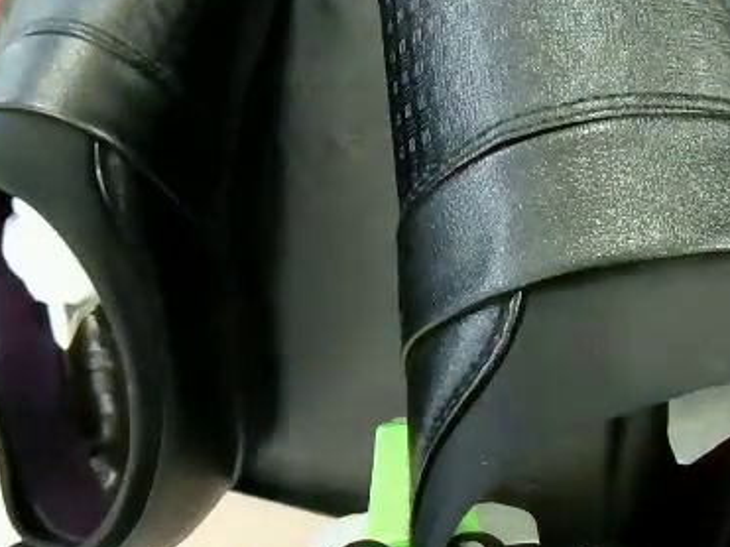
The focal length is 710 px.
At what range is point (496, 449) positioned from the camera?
0.10 m

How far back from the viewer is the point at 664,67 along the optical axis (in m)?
0.10

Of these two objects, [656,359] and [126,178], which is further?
[126,178]

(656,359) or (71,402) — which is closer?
(656,359)

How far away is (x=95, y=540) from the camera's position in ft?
0.53

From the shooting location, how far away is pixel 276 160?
0.23 meters

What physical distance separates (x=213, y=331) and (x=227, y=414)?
0.03 m

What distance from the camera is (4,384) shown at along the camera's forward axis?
186 mm

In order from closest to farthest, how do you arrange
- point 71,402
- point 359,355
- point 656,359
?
point 656,359 → point 71,402 → point 359,355

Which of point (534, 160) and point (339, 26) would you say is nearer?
point (534, 160)

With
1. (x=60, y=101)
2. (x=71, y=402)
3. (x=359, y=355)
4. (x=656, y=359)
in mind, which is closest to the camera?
(x=656, y=359)

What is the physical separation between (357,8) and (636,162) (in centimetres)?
13.7

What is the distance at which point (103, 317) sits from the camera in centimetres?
21.0

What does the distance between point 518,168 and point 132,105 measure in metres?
0.10

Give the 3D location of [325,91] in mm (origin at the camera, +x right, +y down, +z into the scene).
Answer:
(-13, -57, 218)

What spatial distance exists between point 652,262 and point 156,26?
0.421 ft

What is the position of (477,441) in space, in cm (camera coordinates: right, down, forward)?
(1.6, 2.4, 10.1)

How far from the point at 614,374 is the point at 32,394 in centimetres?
16.8

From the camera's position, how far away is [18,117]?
14.2cm

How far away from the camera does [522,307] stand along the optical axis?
0.319 feet

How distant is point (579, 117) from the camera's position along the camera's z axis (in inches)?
3.88

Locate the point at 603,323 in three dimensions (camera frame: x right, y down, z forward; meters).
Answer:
(0.032, 0.007, 0.093)

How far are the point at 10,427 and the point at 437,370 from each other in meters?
0.14
